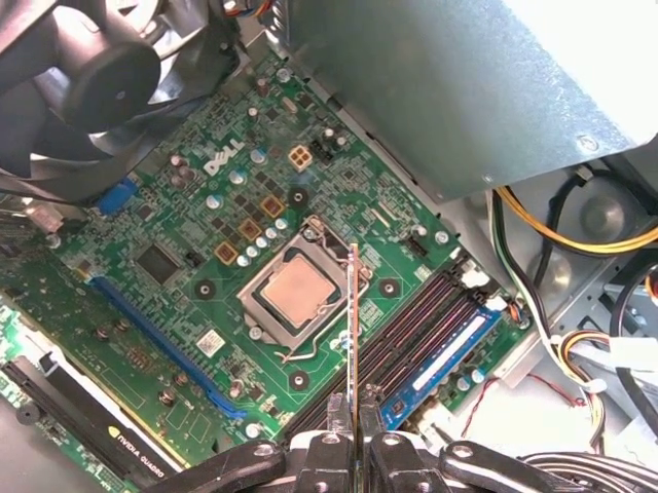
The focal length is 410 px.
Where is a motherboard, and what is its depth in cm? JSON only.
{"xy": [195, 293], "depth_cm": 23.6}
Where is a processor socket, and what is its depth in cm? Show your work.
Position in the image: (295, 297)
Endpoints: (263, 332), (345, 246)
Apparent size = √((345 − 263)² + (332 − 246)²) = 119 px
True size ≈ 6.9 cm
Distance from the camera = focal length × true size / apparent size = 410 × 6.9 / 119 = 23.8 cm
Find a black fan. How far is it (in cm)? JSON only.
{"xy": [80, 62], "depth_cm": 11.7}
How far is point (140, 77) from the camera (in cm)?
13.7
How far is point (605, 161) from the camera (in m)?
0.26
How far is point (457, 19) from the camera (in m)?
0.12
